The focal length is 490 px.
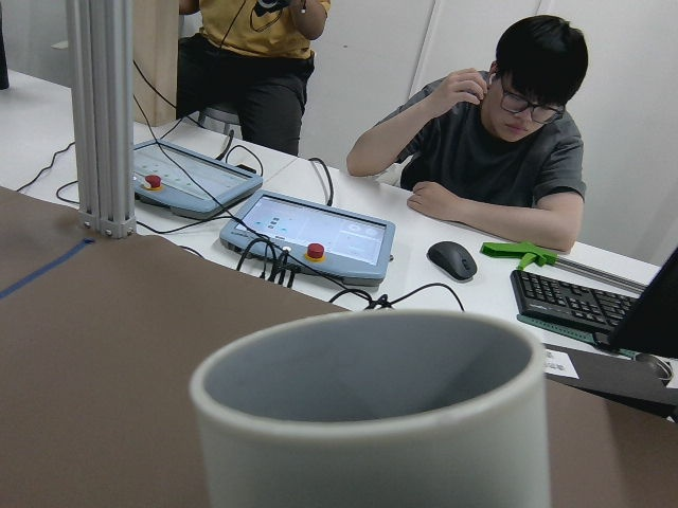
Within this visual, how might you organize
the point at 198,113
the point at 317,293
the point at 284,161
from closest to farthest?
the point at 317,293
the point at 284,161
the point at 198,113

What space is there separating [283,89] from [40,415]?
135.1cm

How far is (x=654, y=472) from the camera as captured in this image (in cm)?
48.1

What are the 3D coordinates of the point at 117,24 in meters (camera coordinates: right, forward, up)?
(-0.234, 0.511, 0.238)

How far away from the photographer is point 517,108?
3.347 ft

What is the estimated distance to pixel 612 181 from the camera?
2.22 metres

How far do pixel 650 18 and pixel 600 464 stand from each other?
6.896ft

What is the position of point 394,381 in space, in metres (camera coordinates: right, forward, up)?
(0.017, 0.154, -0.041)

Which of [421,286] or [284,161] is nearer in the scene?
[421,286]

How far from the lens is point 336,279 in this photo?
0.83 meters

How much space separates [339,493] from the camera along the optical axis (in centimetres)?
9.2

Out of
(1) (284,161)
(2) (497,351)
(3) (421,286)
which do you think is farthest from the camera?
(1) (284,161)

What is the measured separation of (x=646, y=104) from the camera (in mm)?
2062

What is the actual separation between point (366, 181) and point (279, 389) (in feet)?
3.70

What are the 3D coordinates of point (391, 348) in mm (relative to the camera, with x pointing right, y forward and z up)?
(16, 152, -30)

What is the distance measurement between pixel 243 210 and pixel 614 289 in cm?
77.5

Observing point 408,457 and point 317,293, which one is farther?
point 317,293

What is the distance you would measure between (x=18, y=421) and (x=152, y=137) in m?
0.94

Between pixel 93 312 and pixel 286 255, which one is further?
pixel 286 255

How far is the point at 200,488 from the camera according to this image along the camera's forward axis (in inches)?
14.98

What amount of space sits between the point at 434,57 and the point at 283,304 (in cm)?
196.1

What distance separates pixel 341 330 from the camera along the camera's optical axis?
15.2 cm

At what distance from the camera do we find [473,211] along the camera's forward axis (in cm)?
110.5
